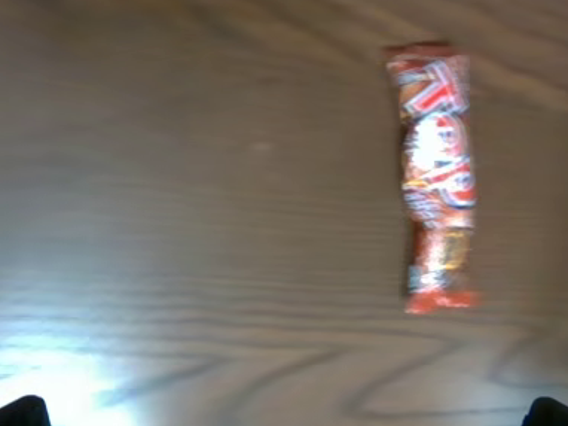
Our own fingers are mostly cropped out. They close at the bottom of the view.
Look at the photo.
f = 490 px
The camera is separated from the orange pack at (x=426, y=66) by 29.4 cm.
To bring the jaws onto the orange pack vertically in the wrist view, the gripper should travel 4.5 cm up.
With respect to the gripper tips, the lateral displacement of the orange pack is 8.7 cm to the right.
